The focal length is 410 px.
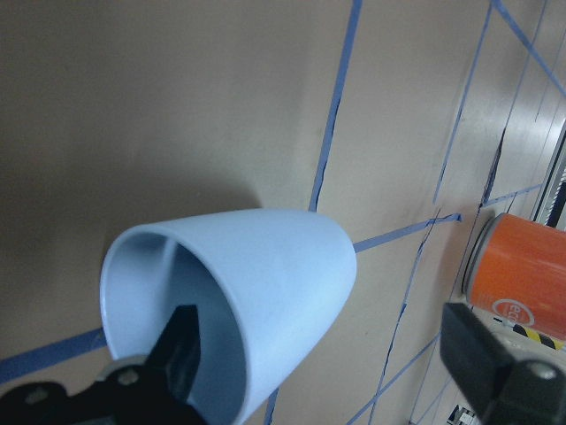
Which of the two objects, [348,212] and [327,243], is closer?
[327,243]

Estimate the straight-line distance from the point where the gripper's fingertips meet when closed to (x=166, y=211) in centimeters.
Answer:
8.1

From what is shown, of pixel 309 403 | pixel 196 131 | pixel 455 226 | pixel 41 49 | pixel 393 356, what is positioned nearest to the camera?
pixel 41 49

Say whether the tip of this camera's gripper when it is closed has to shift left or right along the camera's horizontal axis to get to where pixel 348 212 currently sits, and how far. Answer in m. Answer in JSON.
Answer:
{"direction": "right", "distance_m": 0.033}

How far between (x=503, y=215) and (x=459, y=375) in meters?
0.70

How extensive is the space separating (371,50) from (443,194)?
10.42 inches

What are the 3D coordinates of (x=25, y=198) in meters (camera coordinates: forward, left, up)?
(0.138, 0.088, 0.004)

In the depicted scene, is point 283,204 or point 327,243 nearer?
point 327,243

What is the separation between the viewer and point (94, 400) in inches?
3.81

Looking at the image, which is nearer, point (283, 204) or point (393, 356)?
point (283, 204)

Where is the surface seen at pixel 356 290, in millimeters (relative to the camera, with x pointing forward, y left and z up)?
(379, -61, -73)

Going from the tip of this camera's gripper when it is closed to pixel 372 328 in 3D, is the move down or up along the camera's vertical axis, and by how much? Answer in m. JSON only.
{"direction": "down", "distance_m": 0.087}

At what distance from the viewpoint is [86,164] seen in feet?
0.49

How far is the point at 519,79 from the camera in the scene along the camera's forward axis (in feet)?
1.95

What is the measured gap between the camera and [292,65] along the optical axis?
217 mm

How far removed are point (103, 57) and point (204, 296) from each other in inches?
4.47

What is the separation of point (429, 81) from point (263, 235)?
0.867ft

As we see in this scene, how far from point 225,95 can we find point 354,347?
314mm

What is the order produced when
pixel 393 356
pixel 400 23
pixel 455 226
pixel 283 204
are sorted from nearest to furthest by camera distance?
1. pixel 283 204
2. pixel 400 23
3. pixel 393 356
4. pixel 455 226

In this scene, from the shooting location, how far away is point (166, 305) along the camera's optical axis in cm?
18.9

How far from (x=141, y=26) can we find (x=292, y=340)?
0.13 metres

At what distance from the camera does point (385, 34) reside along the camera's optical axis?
277 millimetres

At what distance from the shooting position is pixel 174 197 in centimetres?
18.5

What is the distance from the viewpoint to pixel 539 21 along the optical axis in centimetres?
57.6

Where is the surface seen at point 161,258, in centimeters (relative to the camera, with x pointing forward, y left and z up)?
(18.0, 5.6, -2.1)

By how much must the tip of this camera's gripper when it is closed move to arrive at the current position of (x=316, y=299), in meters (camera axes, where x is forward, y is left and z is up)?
(0.005, 0.001, 0.003)

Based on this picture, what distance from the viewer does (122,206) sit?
16.6 centimetres
